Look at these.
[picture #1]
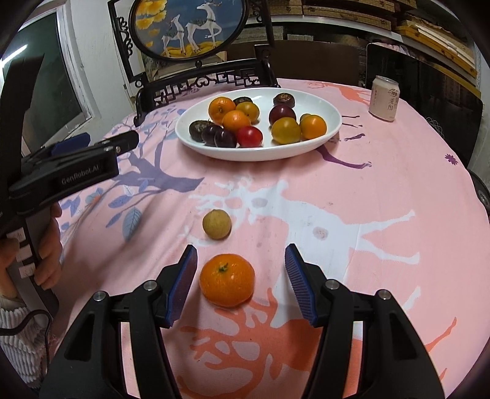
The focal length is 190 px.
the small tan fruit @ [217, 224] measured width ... 2.5 centimetres
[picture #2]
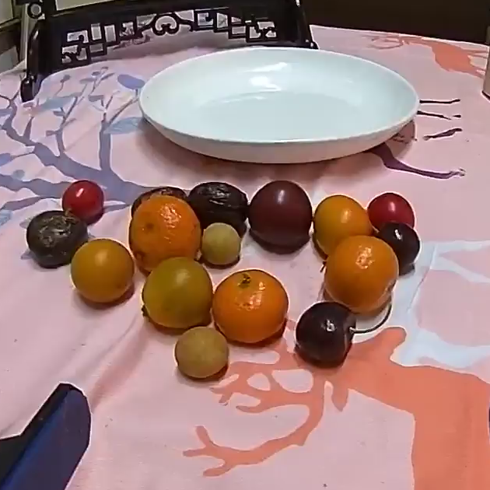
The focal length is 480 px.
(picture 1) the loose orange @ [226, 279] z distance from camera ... 11.0 centimetres
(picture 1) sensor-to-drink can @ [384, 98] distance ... 25.3 centimetres
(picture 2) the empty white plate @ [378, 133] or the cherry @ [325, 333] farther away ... the empty white plate
